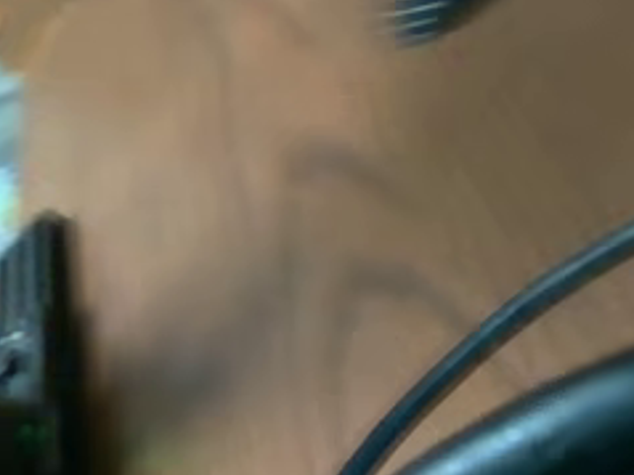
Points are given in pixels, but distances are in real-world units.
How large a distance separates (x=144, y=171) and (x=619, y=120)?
30.6 cm

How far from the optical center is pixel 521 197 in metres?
0.309

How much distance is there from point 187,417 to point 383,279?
10.9 centimetres

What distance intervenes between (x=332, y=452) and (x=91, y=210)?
30.3 cm

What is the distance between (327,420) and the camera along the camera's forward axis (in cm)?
31.5

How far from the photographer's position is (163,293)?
438 millimetres

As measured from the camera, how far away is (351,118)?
0.404m

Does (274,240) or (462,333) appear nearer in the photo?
(462,333)

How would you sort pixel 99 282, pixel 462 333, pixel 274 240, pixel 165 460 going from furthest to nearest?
pixel 99 282 → pixel 274 240 → pixel 165 460 → pixel 462 333

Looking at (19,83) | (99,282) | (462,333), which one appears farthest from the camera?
(19,83)

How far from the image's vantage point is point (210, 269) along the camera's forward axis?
42.0cm

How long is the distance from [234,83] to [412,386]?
0.260 meters

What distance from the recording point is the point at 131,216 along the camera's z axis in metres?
0.509

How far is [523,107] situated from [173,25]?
347mm

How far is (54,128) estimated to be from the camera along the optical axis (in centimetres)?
68.6

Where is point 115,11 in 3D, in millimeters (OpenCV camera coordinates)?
(-170, -189, 721)

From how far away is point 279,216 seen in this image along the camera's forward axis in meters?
0.402

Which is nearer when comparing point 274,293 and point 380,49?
point 274,293

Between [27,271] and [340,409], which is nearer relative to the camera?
[340,409]

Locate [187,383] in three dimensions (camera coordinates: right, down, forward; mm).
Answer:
(-59, 66, 384)

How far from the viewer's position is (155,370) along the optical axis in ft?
1.336

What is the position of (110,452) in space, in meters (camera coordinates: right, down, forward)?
(-0.099, 0.102, 0.397)

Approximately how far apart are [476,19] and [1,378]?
0.293m
